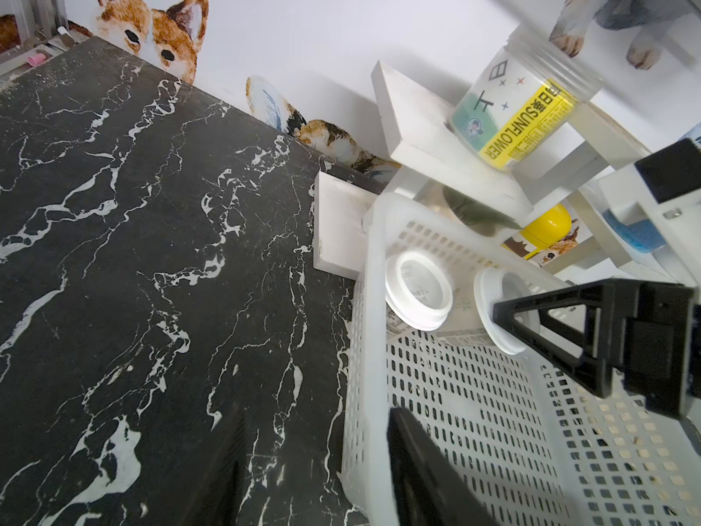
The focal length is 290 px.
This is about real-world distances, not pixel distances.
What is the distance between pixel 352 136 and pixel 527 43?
271 mm

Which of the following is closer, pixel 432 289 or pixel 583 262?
pixel 432 289

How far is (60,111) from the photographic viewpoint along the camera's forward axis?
0.268 metres

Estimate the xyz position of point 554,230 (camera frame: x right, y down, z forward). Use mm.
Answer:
(262, -40, 412)

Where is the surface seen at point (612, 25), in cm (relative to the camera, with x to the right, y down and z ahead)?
(30.9, -26.6, 38.0)

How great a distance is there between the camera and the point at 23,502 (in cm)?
14.0

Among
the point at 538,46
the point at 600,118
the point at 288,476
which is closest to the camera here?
the point at 288,476

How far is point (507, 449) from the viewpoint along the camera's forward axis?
32.7cm

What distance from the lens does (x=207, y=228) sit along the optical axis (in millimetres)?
287

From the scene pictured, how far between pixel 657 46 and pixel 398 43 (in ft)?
1.027

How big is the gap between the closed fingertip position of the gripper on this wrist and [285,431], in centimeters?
15.8

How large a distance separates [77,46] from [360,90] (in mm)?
366

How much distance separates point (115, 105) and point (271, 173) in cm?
18.9

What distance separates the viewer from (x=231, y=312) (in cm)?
25.4

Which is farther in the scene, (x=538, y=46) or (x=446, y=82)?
(x=446, y=82)

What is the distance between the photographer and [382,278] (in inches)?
8.82

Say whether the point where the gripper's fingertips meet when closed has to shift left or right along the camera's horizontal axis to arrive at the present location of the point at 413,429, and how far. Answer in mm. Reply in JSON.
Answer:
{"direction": "right", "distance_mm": 27}

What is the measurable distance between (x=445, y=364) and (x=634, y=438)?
0.623 feet

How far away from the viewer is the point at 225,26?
1.211 ft

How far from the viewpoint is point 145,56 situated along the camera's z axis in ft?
1.280

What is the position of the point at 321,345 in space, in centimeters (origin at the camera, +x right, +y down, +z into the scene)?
(-3.0, 7.4, 28.5)

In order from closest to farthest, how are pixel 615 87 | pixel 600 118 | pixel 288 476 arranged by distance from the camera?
pixel 288 476 → pixel 600 118 → pixel 615 87

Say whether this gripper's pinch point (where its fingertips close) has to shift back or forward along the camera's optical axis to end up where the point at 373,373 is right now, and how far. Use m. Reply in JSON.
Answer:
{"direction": "forward", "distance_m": 0.079}

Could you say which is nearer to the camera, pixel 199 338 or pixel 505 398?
pixel 199 338

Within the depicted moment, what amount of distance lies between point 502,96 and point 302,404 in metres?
0.297

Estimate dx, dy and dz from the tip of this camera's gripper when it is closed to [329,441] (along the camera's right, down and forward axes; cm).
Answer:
(-0.9, 8.8, 14.7)

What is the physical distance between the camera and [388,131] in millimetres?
246
